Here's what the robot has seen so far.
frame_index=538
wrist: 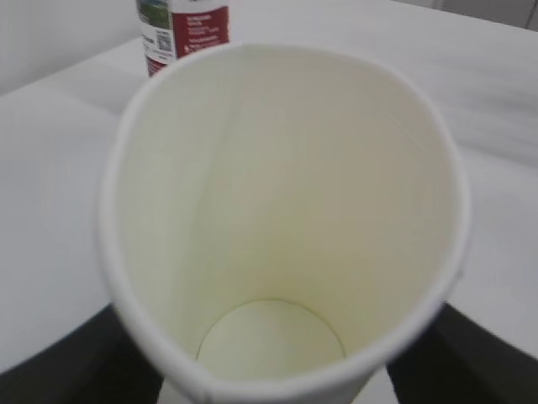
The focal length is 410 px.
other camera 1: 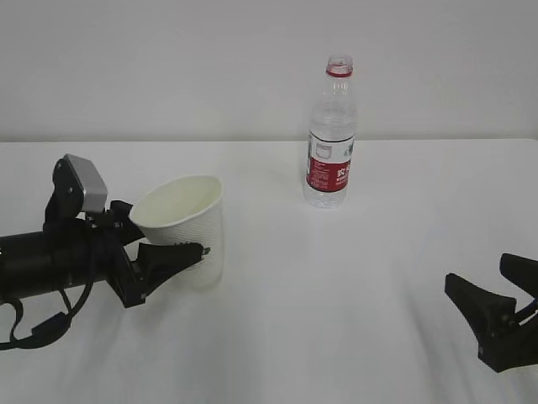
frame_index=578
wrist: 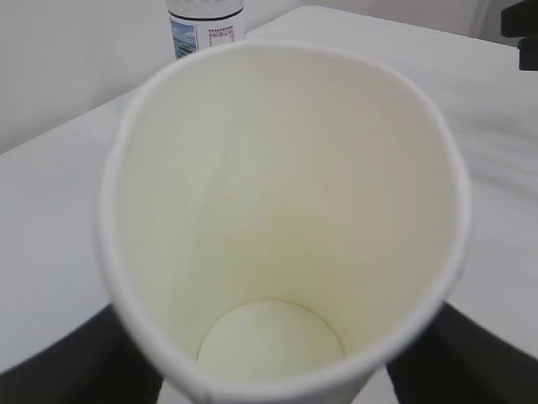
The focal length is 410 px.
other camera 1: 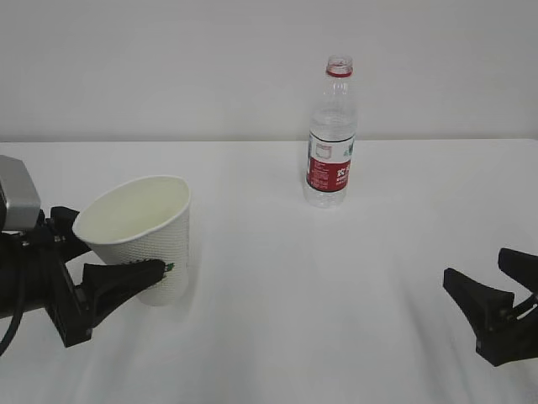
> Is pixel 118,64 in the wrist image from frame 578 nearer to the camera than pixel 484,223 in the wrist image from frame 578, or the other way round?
Pixel 484,223 in the wrist image from frame 578
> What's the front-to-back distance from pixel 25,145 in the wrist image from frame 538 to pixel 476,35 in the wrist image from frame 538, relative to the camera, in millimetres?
219mm
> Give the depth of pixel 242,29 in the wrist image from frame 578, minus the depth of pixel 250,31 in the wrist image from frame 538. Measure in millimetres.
-149mm
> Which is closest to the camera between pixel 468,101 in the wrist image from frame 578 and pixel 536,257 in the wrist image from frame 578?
Pixel 536,257 in the wrist image from frame 578
